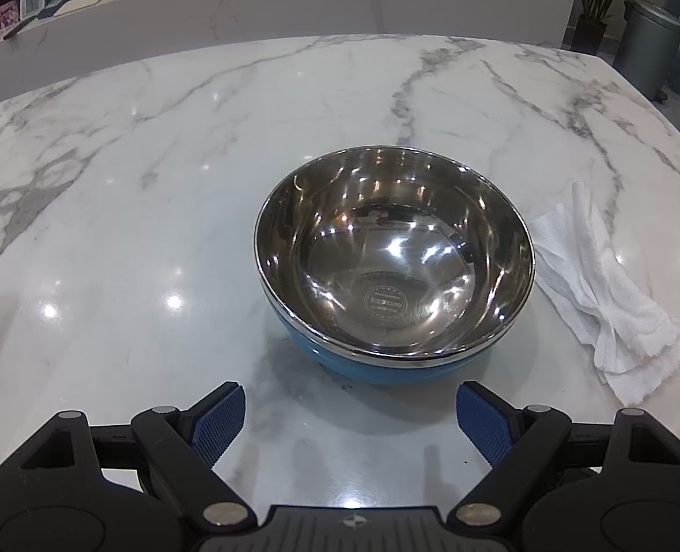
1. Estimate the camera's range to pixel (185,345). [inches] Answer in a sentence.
Pixel (185,345) appears at a camera distance of 9.5 inches.
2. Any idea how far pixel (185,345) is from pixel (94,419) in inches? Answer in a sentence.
Pixel (185,345) and pixel (94,419) sit about 2.9 inches from each other.
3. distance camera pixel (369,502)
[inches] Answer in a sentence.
The picture puts pixel (369,502) at a depth of 7.5 inches.
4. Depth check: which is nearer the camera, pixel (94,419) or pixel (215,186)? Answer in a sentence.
Comparing pixel (94,419) with pixel (215,186), the nearer to the camera is pixel (94,419).
